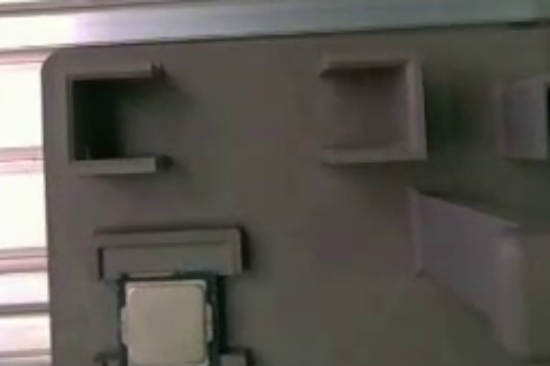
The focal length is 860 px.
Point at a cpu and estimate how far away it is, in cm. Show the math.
Position in the image: (165, 321)
Edge pixels: (119, 324), (220, 320)
Size in pixels = √((220 - 119)² + (324 - 320)²) = 101 px
True size ≈ 3.8 cm
Distance = focal length × true size / size in pixels = 860 × 3.8 / 101 = 32.4 cm
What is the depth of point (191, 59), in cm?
33.7
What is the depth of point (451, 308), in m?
0.33
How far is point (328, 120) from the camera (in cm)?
33.6
